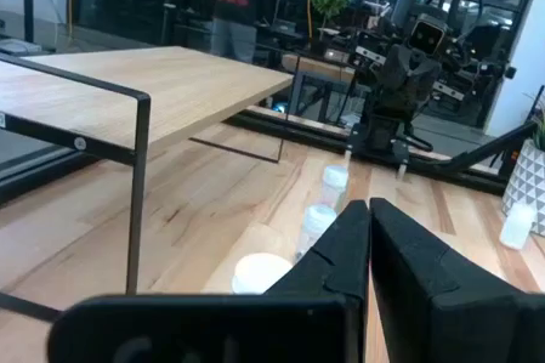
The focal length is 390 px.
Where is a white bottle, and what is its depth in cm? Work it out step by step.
Location: (522, 216)
Endpoints: (508, 246), (526, 204)
Size in pixels = √((526 − 508)² + (246 − 204)²) = 46 px
Real size ≈ 6.6 cm
Distance from the camera = focal length × real size ÷ size in pixels = 390 × 6.6 ÷ 46 = 56.0 cm
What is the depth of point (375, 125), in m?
0.750
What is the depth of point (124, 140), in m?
0.238
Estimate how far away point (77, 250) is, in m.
0.349
